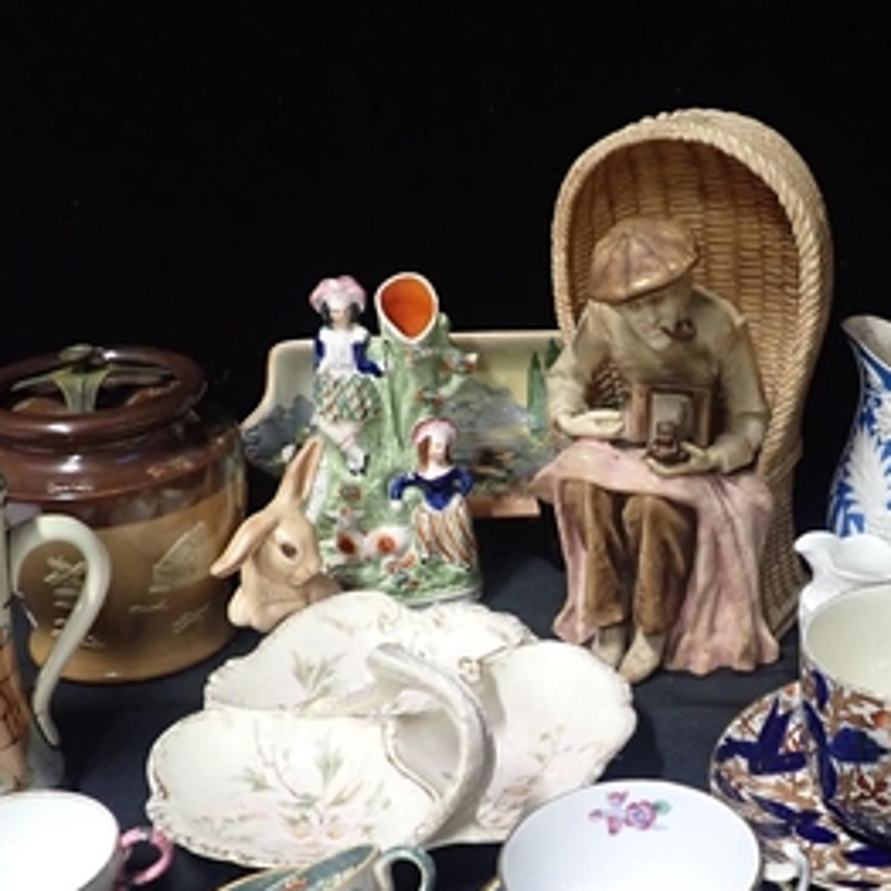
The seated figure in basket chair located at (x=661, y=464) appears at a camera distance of 121.7 centimeters.
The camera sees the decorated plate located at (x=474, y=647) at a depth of 119.7 centimeters.
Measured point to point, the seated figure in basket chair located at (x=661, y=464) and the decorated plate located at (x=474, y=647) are 13.2 centimeters apart.
